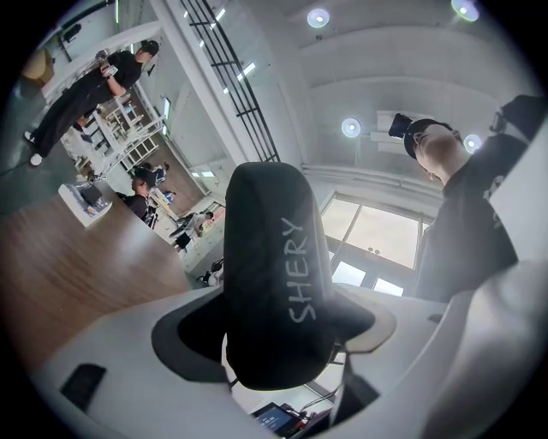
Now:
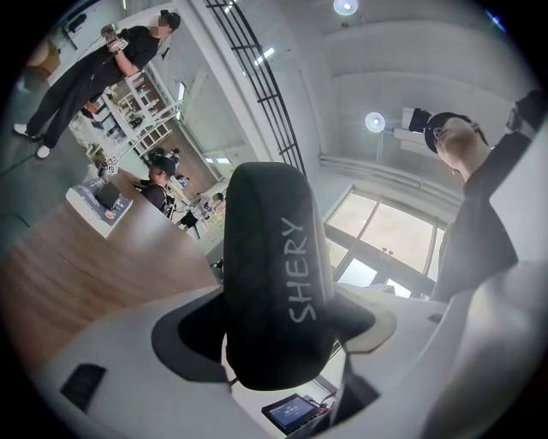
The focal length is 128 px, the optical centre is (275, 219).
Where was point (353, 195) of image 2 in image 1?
[336, 201]
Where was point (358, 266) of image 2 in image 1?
[346, 268]
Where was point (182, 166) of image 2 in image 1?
[169, 181]
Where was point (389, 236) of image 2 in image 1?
[374, 236]
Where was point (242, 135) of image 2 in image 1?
[224, 149]
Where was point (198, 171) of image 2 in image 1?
[185, 185]
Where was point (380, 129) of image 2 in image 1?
[356, 133]
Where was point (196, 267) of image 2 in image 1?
[167, 267]
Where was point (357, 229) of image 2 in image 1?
[342, 232]
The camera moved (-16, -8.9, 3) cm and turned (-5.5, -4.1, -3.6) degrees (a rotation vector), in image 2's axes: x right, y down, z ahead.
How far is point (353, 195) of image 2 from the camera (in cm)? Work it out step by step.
Same point in image 1: (336, 201)
Lens distortion: too large to triangulate
Depth by eye ≈ 360.3 cm
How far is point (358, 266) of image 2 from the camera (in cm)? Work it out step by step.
Same point in image 1: (346, 268)
Lens distortion: too large to triangulate
Depth by eye ≈ 230.4 cm
